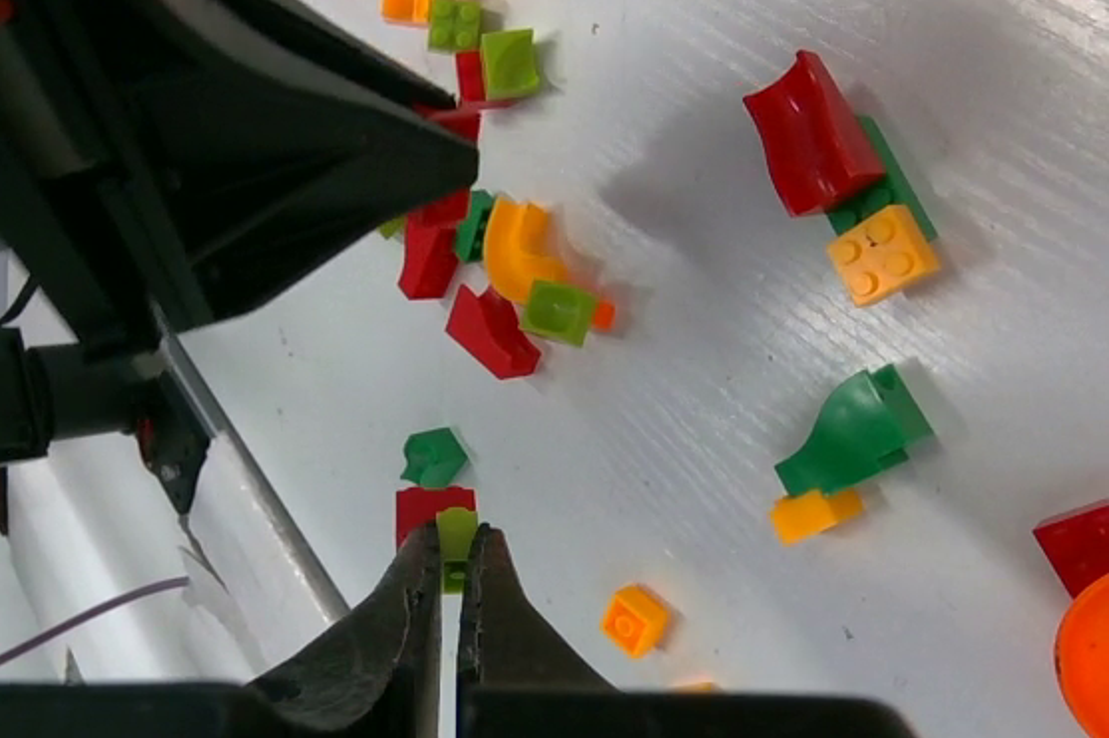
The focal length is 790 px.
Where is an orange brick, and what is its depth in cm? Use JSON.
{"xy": [885, 253], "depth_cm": 16.4}
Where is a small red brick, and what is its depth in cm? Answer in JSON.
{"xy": [423, 506], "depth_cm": 15.8}
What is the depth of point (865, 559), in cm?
19.7
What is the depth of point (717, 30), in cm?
20.1
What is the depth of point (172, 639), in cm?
62.1
